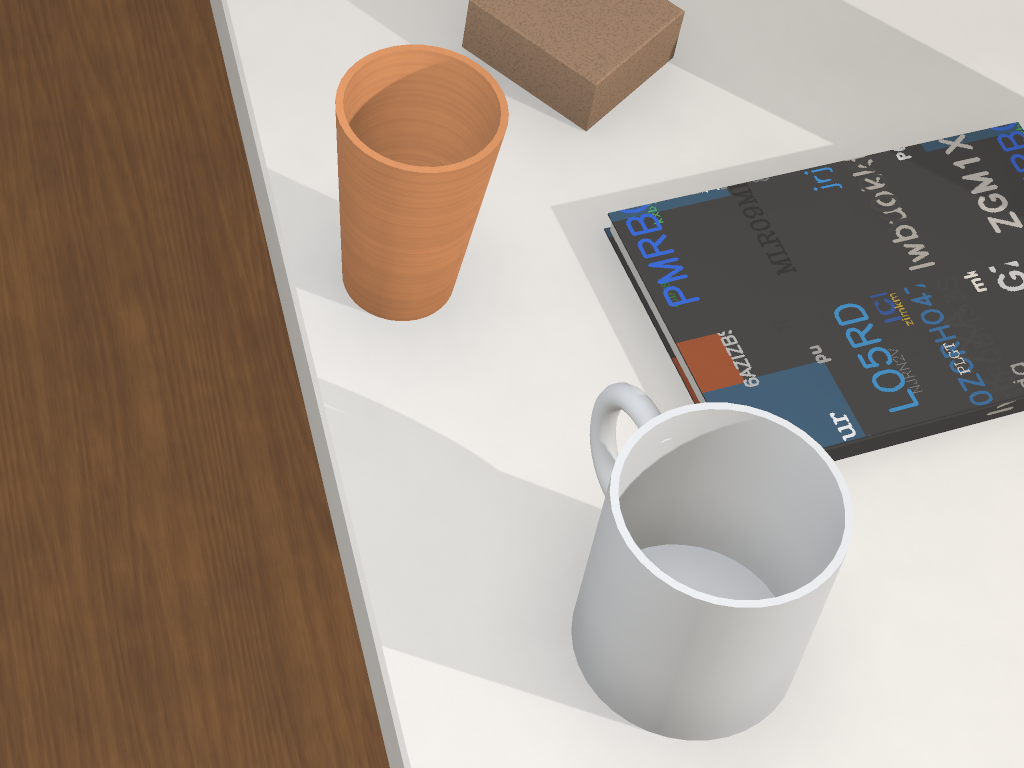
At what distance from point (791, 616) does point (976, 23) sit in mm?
412

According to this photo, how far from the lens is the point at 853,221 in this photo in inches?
41.91

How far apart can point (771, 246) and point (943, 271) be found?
0.074 m

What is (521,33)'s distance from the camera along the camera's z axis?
108.0 cm

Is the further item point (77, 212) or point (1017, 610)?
point (77, 212)

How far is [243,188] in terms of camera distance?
7.209 ft

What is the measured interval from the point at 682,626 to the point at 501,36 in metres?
0.336

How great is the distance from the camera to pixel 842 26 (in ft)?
3.778

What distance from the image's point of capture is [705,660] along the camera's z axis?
34.27 inches

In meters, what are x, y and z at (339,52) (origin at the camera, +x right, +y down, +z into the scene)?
(-0.076, -0.146, 1.101)

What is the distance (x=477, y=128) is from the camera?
979 mm

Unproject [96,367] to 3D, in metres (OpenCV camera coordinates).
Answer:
(-0.342, -0.014, 2.062)

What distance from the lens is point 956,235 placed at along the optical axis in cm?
106.7

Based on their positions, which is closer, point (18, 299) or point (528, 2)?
point (528, 2)

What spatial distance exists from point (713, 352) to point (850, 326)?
0.201 feet

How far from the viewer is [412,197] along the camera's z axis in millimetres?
942

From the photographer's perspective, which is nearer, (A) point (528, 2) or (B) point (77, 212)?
(A) point (528, 2)
